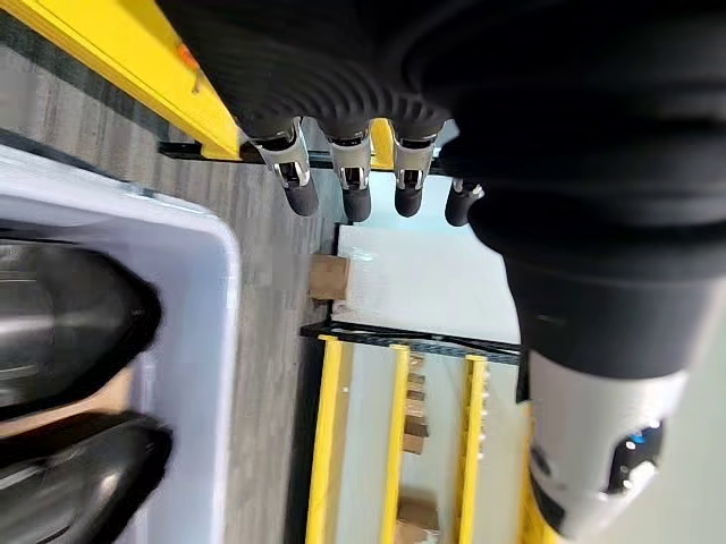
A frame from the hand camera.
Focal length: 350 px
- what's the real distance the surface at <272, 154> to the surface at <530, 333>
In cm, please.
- 11.2cm
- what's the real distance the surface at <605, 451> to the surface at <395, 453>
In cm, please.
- 152.6cm
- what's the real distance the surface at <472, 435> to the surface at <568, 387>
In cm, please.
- 150.1cm
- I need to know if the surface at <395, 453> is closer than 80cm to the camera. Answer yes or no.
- No
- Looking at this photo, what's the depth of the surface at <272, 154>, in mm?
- 134mm
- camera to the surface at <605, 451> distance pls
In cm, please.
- 6.2cm
